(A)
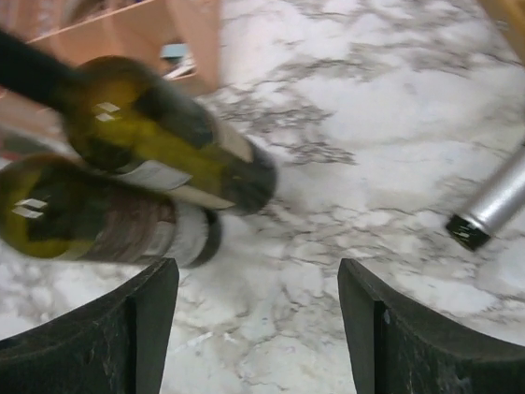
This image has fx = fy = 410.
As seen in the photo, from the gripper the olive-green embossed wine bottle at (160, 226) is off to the left.
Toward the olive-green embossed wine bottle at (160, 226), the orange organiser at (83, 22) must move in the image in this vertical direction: down.
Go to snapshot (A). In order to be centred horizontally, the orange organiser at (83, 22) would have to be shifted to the right.
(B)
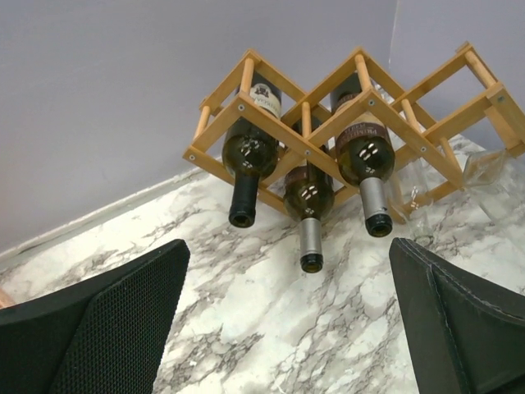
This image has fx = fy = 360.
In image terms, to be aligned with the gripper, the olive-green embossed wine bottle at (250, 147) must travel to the right.
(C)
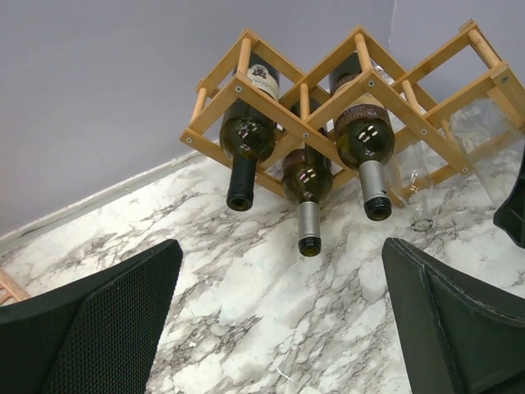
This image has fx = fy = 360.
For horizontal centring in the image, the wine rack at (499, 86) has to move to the left.
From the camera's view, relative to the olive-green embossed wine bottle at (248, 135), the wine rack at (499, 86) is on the right.
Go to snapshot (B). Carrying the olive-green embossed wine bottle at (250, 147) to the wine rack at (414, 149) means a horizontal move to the right in the frame.
